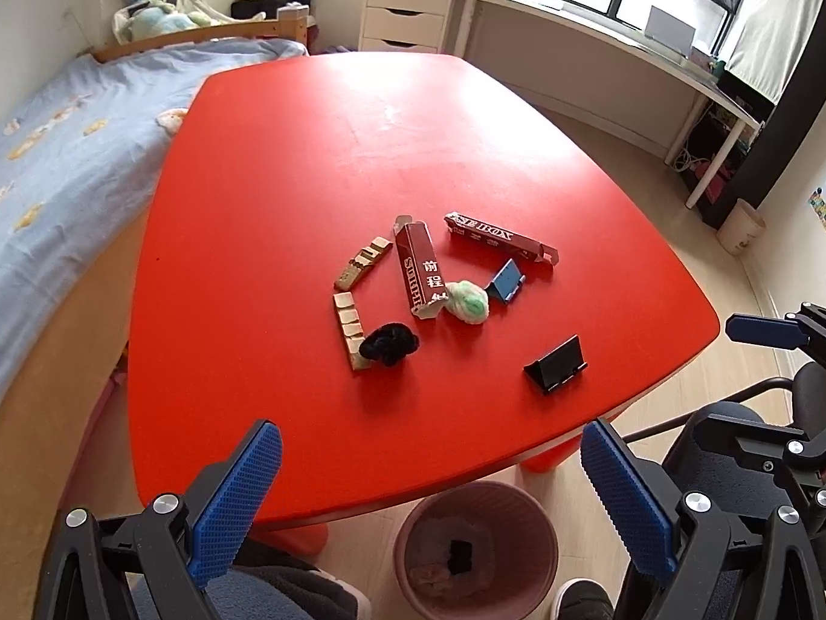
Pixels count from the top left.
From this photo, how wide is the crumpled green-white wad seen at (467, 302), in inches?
That'd be about 1.1 in.
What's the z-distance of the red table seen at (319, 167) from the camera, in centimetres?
The red table seen at (319, 167) sits about 33.1 cm away.
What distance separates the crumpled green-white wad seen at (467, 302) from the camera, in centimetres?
It's about 23.9 cm away.
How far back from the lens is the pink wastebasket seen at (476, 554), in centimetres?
Estimated at 53.8 cm.
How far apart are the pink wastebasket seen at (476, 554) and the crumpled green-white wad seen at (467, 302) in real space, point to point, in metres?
I'd say 0.506 m.
